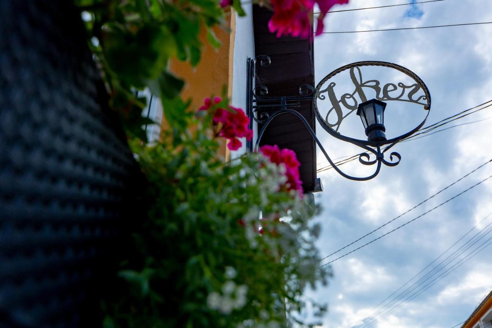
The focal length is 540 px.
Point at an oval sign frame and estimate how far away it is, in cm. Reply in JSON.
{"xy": [363, 64], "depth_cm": 416.5}
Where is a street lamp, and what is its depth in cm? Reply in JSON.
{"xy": [363, 110], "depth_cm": 407.6}
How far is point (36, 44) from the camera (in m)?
1.71
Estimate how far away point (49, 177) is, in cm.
171.3
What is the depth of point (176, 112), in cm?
196.6
